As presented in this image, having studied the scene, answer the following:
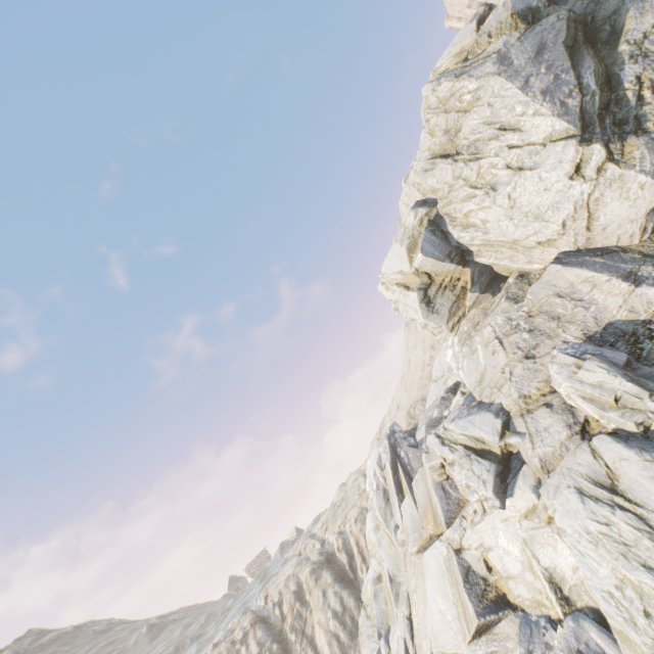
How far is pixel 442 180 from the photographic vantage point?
21.3 meters

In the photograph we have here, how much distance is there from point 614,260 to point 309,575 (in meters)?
34.6

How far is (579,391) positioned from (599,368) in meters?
1.27

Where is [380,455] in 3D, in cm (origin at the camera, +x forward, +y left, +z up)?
(2548, -418, -999)

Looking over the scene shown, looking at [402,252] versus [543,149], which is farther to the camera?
[402,252]

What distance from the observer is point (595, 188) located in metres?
14.8

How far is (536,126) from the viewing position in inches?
624

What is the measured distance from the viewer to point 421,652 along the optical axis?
1590 cm

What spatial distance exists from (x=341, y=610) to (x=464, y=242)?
2817 centimetres

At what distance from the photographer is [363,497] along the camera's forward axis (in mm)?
38062

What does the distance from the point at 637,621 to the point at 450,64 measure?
2895cm

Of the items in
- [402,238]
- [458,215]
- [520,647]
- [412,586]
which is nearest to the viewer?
[520,647]

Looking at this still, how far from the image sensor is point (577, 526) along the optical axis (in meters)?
11.3

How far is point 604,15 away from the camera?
1611 centimetres

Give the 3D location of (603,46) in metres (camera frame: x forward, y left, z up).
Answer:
(15.98, -13.51, 13.71)

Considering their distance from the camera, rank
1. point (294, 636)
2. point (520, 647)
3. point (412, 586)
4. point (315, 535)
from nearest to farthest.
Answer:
1. point (520, 647)
2. point (412, 586)
3. point (294, 636)
4. point (315, 535)

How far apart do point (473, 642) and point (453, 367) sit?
14.5 meters

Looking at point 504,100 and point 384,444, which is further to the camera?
point 384,444

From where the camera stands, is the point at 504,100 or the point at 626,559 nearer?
the point at 626,559

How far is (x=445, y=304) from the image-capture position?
23766 millimetres

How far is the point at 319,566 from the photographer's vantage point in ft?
105

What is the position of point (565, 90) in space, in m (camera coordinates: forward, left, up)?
(15.30, -11.16, 11.07)

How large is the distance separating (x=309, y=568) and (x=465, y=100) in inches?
1615
